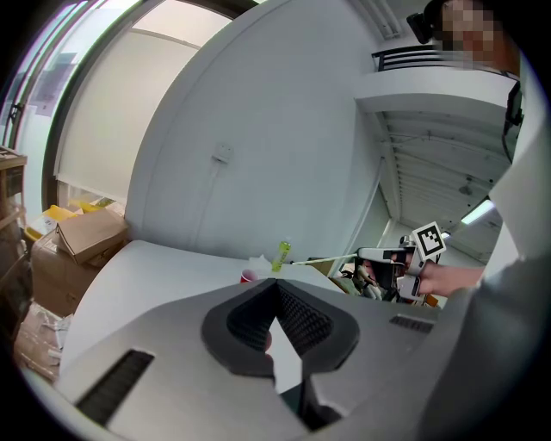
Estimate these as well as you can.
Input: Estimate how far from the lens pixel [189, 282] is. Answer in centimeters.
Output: 38.8 centimetres
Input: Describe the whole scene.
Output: A wide fisheye camera looks past a gripper's dark jaws toward a white table against a pale wall, where a yellow-green bottle and a reddish cup stand. Cardboard boxes are piled on the left near a window with a blind. On the right, a person's hand holds another device with a black-and-white square marker, and a high ceiling with a lit lamp is visible beyond.
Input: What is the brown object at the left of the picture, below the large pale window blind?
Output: A cardboard box
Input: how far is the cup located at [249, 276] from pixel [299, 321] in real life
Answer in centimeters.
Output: 45.9 centimetres
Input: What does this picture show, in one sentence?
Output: A fisheye view from a gripper with dark jaws shows a white table by a pale wall, with a few small items on the table and a second hand-held device at the right.
